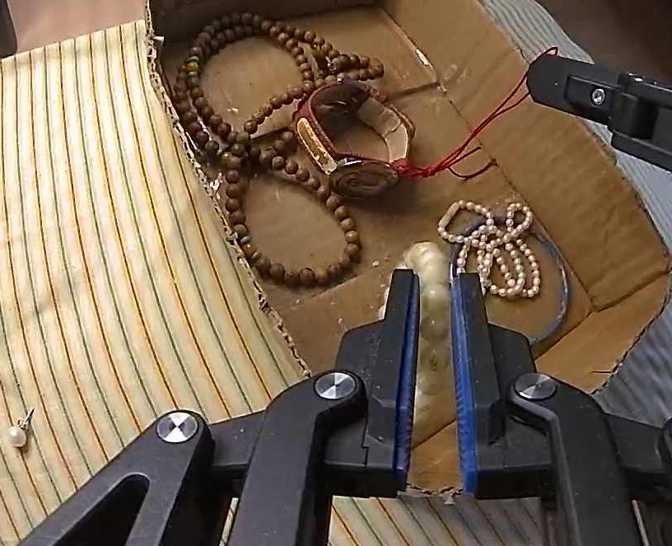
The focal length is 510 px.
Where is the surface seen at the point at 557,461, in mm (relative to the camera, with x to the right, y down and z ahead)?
(30, 29, 65)

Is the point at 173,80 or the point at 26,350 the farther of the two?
the point at 173,80

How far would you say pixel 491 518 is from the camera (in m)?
0.208

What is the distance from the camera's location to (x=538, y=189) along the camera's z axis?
260 mm

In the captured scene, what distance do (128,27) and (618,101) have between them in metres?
0.260

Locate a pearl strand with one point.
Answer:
(501, 249)

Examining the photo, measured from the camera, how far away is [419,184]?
0.850 ft

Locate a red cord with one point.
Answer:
(445,165)

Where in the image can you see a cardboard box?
[604, 166]

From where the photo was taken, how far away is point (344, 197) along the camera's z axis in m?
0.244

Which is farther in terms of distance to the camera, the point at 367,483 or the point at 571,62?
the point at 571,62

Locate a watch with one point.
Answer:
(357,142)

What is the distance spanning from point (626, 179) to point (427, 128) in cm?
11.4

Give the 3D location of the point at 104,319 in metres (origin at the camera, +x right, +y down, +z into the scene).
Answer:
(-0.099, 0.024, 0.201)

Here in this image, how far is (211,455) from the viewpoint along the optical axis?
77 millimetres

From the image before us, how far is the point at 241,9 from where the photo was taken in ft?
0.838

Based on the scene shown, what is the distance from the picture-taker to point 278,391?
0.209m

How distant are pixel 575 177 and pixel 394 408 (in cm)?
20.7

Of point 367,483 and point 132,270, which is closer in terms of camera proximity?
point 367,483

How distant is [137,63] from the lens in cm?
24.9

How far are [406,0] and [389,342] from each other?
0.261 metres

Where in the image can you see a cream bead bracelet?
(431, 290)

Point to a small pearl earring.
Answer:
(16, 436)
